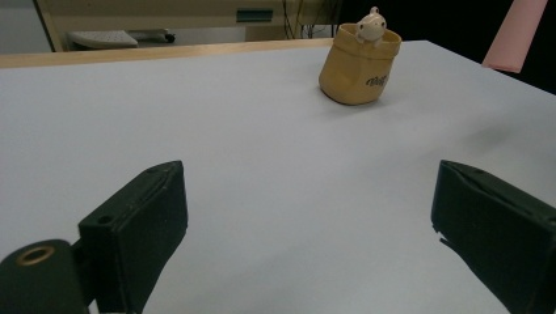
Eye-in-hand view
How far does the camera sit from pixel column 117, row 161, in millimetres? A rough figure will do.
219
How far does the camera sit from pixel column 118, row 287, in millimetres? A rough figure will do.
60
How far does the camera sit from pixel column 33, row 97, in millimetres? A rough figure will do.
267
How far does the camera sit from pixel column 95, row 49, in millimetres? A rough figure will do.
1668
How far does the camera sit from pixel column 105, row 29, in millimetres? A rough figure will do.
1223
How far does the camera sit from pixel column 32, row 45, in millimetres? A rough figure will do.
1073
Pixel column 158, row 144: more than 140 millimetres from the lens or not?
yes
